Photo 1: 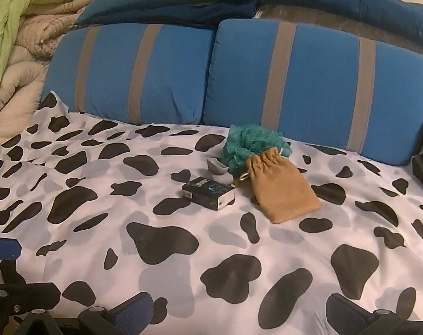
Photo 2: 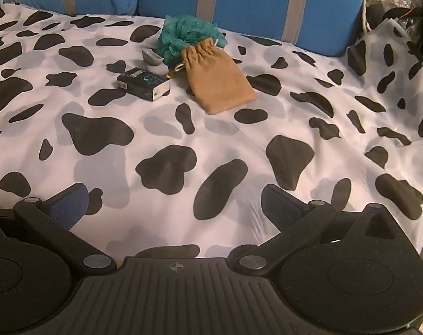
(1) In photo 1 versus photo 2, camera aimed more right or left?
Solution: left
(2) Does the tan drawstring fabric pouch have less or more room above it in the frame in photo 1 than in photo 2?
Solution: more
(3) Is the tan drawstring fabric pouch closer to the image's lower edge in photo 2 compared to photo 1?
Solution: no
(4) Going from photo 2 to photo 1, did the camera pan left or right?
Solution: left
